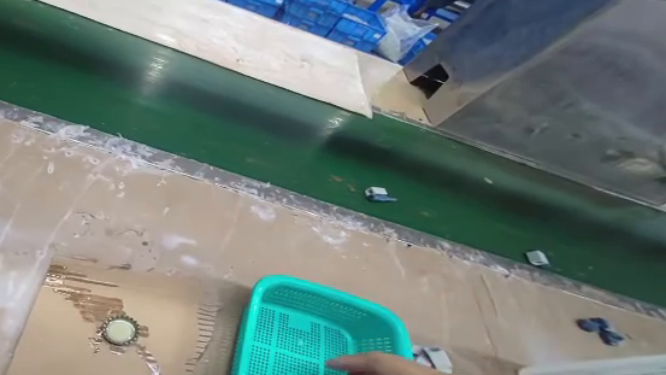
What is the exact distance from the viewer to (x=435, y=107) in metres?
1.050

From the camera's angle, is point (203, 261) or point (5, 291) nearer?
point (5, 291)

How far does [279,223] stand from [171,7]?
0.713 metres

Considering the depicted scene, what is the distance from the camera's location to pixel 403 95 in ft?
3.622

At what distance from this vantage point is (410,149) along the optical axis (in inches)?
34.05

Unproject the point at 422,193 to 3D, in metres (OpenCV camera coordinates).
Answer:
(0.129, 0.018, 0.751)

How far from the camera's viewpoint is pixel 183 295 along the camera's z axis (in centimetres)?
32.8

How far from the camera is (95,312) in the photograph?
0.861ft

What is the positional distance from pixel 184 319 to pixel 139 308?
44 mm

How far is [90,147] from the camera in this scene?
0.399m

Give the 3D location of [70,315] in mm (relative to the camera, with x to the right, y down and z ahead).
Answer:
(-197, 136, 248)

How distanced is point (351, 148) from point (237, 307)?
46.5cm

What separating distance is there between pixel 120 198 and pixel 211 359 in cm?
23.2

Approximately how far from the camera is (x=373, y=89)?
1.032m

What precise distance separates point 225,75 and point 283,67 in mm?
174

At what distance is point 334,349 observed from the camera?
0.391 metres

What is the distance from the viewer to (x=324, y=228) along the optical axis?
53.5cm

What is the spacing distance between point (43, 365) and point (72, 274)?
10.0 cm

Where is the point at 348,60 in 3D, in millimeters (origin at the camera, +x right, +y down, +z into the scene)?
(22, -418, 1127)
